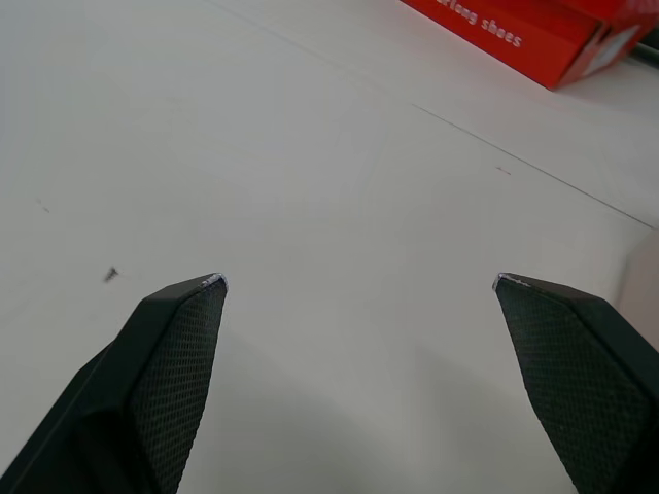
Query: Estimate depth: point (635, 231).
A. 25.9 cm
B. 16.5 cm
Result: A
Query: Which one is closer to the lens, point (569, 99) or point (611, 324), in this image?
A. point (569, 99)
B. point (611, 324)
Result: B
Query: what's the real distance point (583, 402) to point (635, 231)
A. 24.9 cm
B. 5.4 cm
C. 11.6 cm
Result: A
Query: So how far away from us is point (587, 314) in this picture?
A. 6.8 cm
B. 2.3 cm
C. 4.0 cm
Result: A
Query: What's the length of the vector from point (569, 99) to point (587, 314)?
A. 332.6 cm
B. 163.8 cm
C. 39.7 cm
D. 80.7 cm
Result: C
